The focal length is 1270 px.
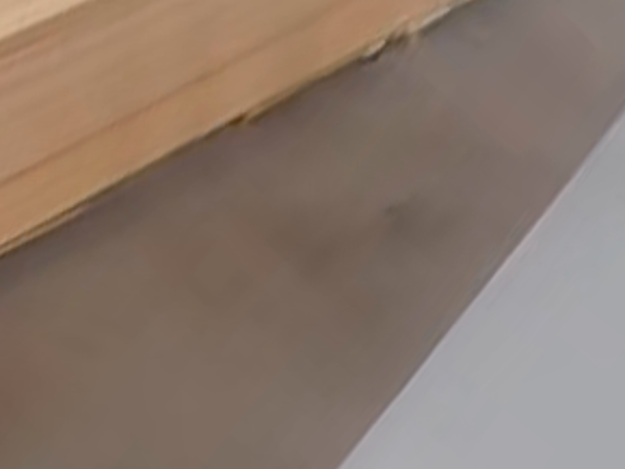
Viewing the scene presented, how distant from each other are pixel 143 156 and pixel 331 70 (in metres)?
0.537

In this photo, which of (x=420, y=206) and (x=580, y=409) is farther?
(x=420, y=206)

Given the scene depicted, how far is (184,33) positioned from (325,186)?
14.74 inches

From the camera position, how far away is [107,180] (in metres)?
2.200

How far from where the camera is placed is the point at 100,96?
6.977 ft

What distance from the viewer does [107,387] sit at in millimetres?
1950

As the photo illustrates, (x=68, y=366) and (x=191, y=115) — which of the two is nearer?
(x=68, y=366)

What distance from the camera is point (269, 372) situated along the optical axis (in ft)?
6.666

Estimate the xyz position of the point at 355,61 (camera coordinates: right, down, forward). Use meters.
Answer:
(0.091, -0.367, 2.695)

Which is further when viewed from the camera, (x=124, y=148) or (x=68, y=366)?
(x=124, y=148)

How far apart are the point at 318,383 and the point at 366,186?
0.458m

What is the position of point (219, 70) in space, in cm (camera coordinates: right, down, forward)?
(-17.4, -30.7, 236.0)

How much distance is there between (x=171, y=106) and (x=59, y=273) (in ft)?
1.278

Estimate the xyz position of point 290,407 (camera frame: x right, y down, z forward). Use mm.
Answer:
(-35, 274, 2017)

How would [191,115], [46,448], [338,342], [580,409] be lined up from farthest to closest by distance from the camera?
[191,115], [338,342], [46,448], [580,409]

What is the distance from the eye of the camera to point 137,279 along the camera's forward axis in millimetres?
2073

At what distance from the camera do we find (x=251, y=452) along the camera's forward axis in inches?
77.16

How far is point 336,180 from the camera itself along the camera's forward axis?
2.329m

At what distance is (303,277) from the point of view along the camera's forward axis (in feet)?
6.972

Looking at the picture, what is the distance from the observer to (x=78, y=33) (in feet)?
6.746

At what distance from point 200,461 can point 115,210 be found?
19.02 inches

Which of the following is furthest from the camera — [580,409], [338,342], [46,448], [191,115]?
[191,115]

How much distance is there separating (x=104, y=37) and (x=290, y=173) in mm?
428
